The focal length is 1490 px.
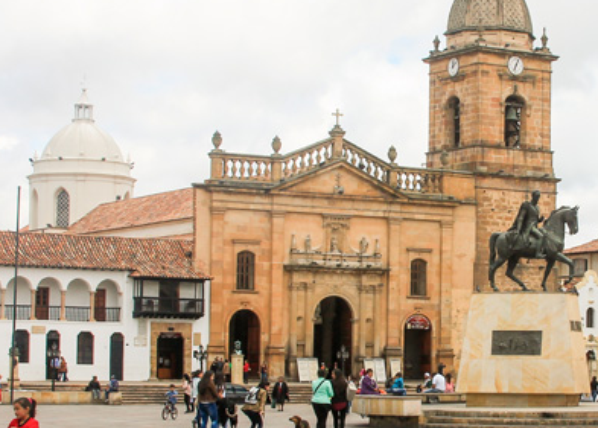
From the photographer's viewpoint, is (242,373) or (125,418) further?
(242,373)

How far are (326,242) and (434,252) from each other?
17.6 ft

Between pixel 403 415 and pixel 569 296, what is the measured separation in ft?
17.0

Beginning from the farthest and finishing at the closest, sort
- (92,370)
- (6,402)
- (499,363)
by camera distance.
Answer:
(92,370), (6,402), (499,363)

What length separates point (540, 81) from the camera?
68.5 m

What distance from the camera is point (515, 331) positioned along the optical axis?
33.4 meters

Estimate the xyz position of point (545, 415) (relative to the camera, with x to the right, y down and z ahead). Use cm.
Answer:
(503, 410, 3042)

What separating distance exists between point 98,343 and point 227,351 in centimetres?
571

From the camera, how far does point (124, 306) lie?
198ft

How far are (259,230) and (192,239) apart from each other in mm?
2909

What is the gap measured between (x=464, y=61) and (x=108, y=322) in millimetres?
20045

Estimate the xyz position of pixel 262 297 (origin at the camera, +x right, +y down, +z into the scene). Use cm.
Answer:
(-155, 356, 6348)

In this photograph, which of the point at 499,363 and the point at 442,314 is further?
the point at 442,314

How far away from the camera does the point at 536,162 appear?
2693 inches

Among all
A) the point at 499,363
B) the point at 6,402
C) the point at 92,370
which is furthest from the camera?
the point at 92,370

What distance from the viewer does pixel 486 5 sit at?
6726cm

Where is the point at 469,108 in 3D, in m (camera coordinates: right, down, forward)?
(7.70, -4.74, 67.37)

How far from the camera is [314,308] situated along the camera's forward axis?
64.5 meters

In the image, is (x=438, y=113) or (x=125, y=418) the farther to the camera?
(x=438, y=113)

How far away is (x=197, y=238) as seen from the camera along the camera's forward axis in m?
62.5

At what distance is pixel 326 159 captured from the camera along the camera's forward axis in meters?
65.8

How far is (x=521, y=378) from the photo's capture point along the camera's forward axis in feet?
109

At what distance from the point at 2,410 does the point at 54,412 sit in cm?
144
